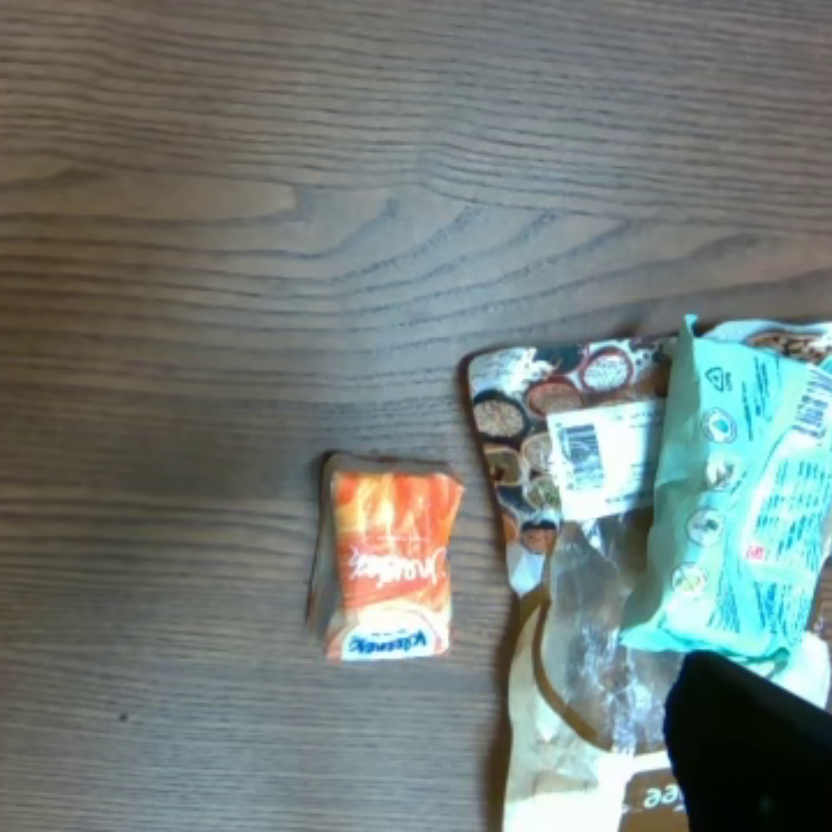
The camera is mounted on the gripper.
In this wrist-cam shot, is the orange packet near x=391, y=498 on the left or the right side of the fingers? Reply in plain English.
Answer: To line up with the orange packet, the gripper must shift right.
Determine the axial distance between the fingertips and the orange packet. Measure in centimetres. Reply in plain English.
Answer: The remaining forward travel before the fingers are even with the orange packet is 16.3 centimeters.
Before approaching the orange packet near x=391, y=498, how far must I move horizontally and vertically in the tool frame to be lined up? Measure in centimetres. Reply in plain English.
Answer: To center the orange packet near x=391, y=498 on the tool axis, the gripper moves 3.2 centimeters right and 7.5 centimeters down.
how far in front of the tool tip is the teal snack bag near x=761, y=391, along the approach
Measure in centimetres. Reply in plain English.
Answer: The teal snack bag near x=761, y=391 lies ahead of the gripper tips, along the gripper axis, by 17.0 centimeters.
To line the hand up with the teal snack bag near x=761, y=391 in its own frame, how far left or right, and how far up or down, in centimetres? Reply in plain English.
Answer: To center the teal snack bag near x=761, y=391 on the tool axis, the gripper moves 16.1 centimeters right and 3.5 centimeters down.
